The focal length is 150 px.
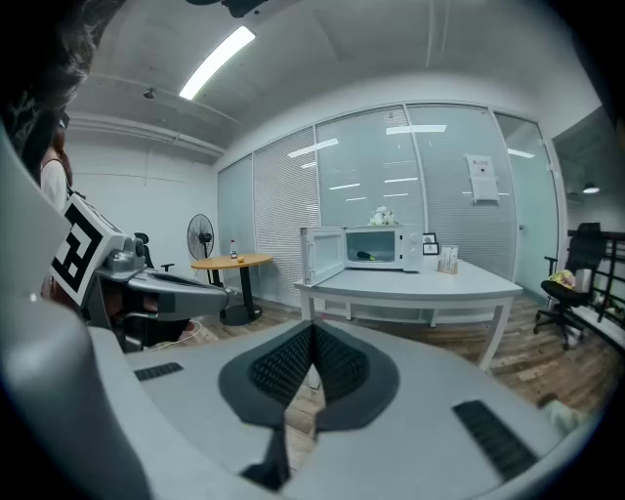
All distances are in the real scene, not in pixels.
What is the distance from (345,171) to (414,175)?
2.301 feet

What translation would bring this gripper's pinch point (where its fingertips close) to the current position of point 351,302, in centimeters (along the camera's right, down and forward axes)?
(16.4, 17.1, 47.5)

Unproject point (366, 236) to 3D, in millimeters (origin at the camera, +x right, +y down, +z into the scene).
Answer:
(392, -85, 1045)

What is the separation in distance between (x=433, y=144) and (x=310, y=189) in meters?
1.41

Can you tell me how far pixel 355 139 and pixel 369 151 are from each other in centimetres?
22.5

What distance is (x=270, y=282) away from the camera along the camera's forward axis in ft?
6.91

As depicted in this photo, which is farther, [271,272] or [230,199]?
[230,199]

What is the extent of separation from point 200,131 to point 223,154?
0.72 meters

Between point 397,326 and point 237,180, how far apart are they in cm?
307.0

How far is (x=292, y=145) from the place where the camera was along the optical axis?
5.597ft

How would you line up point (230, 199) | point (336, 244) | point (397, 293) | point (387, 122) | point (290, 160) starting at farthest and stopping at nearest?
1. point (230, 199)
2. point (290, 160)
3. point (387, 122)
4. point (336, 244)
5. point (397, 293)

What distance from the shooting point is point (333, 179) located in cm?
152.4

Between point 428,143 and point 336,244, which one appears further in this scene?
point 428,143

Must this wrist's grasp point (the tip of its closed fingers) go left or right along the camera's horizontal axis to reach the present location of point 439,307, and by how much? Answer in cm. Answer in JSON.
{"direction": "right", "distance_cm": 47.3}

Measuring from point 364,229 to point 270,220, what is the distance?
1492 millimetres

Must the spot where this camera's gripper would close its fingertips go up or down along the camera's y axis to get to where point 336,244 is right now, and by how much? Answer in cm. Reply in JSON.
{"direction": "up", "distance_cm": 7.4}

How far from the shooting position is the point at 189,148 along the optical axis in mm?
2063

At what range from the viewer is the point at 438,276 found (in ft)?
1.87

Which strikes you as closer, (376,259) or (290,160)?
(376,259)

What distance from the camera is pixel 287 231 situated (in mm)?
1866

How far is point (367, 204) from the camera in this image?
1400mm

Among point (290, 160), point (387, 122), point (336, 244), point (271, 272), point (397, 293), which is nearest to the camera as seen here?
point (397, 293)

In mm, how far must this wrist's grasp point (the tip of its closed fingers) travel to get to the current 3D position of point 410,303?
536

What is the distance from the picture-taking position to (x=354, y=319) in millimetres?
1506

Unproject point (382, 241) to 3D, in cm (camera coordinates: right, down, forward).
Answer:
(49.3, -4.8, 99.7)

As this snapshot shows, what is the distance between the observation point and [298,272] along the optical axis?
1.86 metres

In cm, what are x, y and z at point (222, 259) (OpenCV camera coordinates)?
(-105.9, 12.7, 155.5)
